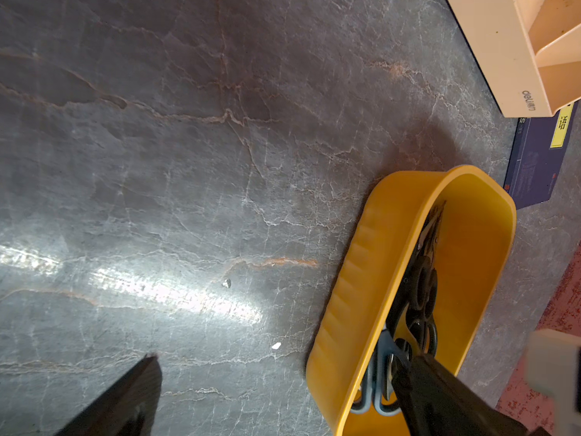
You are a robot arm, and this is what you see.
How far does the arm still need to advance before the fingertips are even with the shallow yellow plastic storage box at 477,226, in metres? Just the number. 0.179
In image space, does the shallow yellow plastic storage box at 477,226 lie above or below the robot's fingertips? above
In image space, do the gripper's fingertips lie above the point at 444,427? yes
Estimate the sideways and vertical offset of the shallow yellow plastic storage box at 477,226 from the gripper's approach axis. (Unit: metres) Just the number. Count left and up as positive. [-0.202, -0.041]
